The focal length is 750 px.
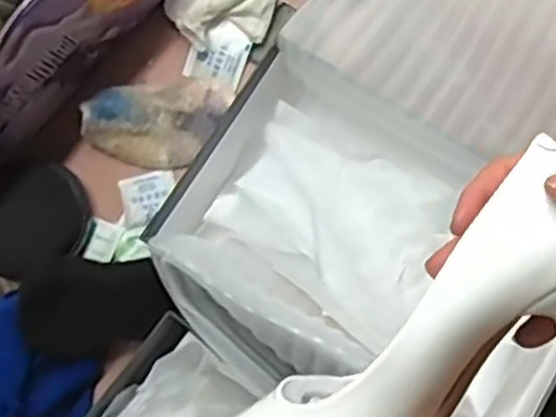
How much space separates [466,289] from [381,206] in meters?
0.267

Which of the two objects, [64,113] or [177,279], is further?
[64,113]

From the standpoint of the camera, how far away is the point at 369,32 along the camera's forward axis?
21.24 inches

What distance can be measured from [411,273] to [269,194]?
0.126 meters

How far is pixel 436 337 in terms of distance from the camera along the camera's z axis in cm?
32.6

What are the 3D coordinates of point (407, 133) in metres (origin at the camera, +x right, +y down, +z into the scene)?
(0.098, -0.056, 0.553)

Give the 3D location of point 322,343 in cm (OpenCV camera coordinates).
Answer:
(3.2, 9.0, 51.4)

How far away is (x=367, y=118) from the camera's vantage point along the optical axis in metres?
0.569

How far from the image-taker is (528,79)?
0.487 metres

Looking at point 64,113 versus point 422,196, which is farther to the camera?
point 64,113

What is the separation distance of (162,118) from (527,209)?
1.280 ft

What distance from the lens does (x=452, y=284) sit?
32.1 centimetres

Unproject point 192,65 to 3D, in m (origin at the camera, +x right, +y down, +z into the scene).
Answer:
(-0.069, -0.122, 0.652)

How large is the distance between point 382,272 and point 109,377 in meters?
0.237

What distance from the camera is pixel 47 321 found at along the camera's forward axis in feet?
1.938

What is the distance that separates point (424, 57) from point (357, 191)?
0.125 m

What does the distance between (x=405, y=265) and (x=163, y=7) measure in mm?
307

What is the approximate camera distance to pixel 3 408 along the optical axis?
58.0 centimetres

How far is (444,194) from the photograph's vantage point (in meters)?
0.555

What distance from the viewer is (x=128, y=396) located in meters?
0.628
